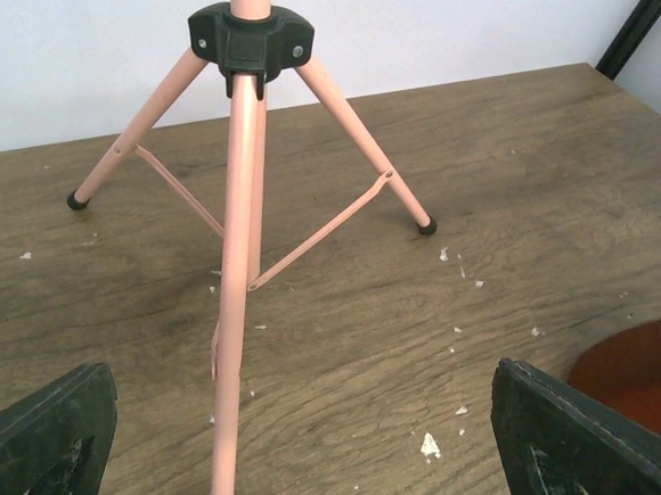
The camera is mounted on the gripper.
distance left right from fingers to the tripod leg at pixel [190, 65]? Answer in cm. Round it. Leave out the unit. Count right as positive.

-6

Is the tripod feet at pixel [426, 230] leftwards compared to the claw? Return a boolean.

false

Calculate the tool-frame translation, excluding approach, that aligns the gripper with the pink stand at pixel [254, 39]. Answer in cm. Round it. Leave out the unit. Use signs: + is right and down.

-2, -6

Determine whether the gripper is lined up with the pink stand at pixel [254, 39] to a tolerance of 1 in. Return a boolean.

false

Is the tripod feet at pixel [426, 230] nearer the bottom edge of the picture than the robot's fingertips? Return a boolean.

false

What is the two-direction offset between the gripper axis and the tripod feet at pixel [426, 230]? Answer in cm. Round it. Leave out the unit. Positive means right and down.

13, 13

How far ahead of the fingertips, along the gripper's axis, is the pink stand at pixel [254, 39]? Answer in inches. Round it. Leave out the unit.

6

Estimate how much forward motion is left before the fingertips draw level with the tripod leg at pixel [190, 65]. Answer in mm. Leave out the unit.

191

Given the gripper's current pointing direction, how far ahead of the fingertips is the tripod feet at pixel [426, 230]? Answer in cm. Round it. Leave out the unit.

36

